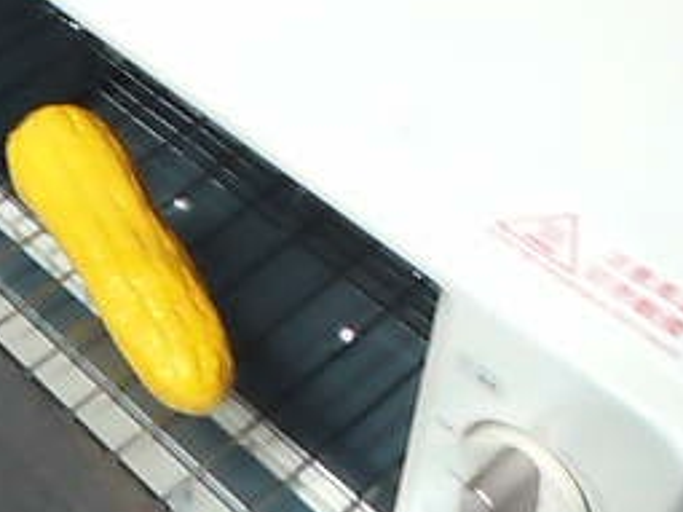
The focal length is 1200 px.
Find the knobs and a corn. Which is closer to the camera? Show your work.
Knobs: pixel (496, 491), depth: about 27.9 cm
Corn: pixel (116, 253), depth: about 39.7 cm
Compare the depths: 27.9 < 39.7
Closer to the camera: knobs
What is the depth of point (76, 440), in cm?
48.8
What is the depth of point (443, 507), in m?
0.330
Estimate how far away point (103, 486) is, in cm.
47.4
